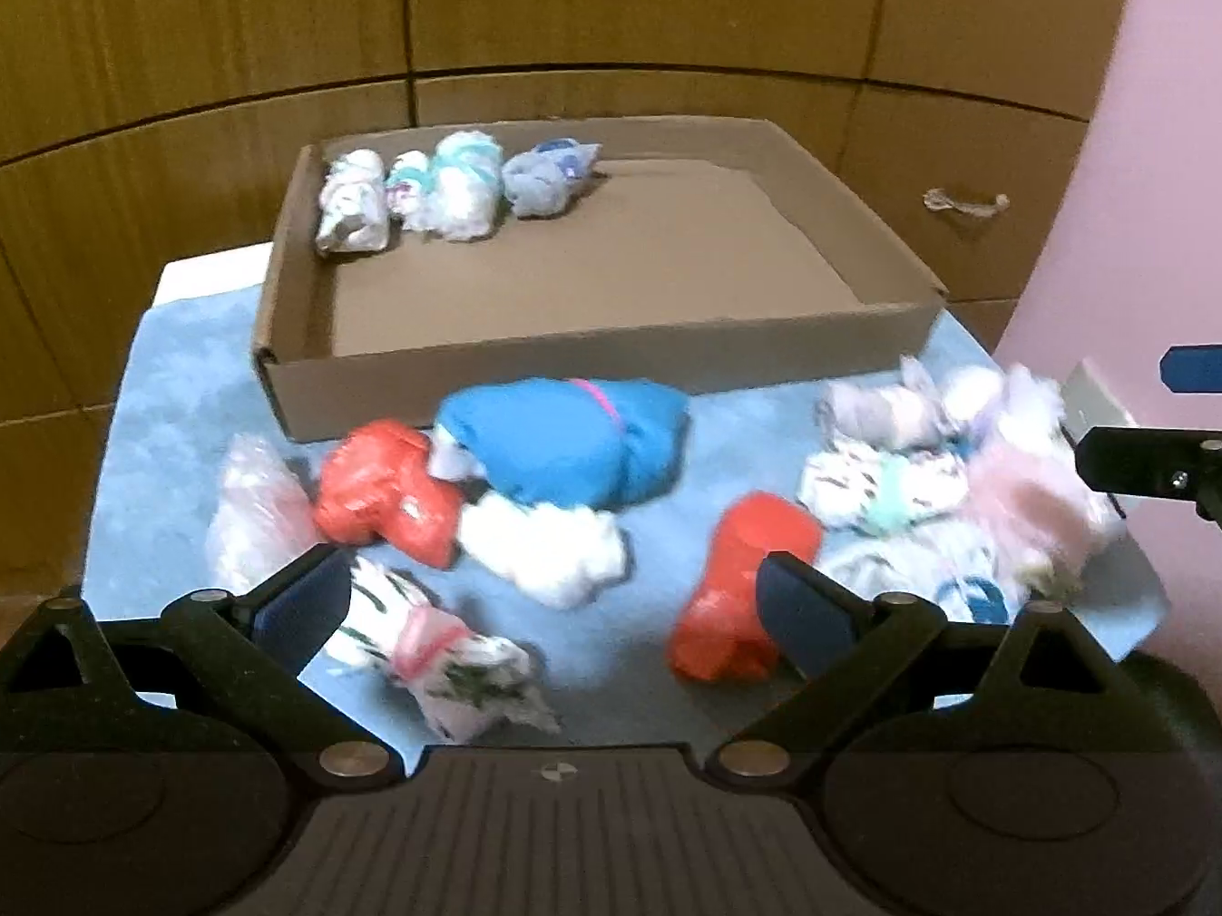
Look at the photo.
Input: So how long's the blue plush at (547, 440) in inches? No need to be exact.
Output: about 3 in
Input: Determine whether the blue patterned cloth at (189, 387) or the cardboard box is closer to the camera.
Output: the blue patterned cloth
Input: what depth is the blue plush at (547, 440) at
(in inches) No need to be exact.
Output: about 8 in
